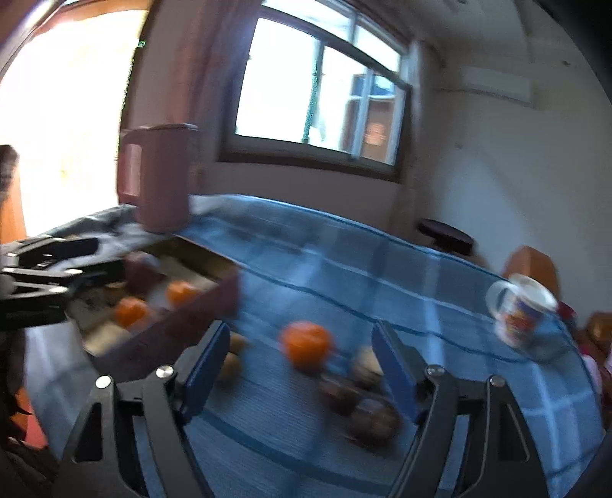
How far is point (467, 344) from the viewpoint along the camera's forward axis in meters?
0.252

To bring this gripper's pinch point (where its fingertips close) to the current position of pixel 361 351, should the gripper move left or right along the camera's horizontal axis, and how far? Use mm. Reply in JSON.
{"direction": "right", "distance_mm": 66}

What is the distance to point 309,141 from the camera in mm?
1480

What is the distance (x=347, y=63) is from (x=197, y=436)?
2.126 m

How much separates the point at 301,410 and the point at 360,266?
27.8 cm

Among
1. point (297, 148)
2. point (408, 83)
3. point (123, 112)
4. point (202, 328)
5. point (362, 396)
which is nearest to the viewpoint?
point (362, 396)

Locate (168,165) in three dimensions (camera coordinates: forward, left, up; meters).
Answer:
(0.384, 0.259, 0.191)

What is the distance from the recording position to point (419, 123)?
1784 mm

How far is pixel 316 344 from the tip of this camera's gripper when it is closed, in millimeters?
75

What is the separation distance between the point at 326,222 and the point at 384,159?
208.7 cm

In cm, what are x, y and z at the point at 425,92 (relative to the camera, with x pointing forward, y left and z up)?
(161.1, -125.5, 168.8)

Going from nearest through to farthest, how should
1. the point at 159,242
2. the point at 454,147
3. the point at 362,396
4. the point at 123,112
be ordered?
1. the point at 362,396
2. the point at 159,242
3. the point at 123,112
4. the point at 454,147

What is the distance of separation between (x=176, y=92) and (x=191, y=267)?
3.244 feet

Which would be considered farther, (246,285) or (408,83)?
(408,83)

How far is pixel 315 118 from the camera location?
4.680ft

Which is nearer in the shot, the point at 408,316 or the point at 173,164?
the point at 408,316

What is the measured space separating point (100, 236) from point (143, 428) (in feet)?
1.391

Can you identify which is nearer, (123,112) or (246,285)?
(246,285)

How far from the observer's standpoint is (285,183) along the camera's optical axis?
1434mm

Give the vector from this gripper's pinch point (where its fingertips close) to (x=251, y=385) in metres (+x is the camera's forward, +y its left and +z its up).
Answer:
(0.050, 0.042, -0.069)

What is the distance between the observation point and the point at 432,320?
0.290 metres

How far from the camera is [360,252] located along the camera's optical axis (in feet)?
1.355

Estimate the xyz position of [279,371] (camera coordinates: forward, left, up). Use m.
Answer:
(0.199, 0.018, -0.100)

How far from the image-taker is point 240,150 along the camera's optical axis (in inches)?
46.51

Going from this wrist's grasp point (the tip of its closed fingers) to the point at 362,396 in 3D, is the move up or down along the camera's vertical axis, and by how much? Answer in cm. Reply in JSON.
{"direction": "down", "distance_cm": 7.0}

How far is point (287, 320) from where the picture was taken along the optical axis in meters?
0.264

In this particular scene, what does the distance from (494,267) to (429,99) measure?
191.1 cm
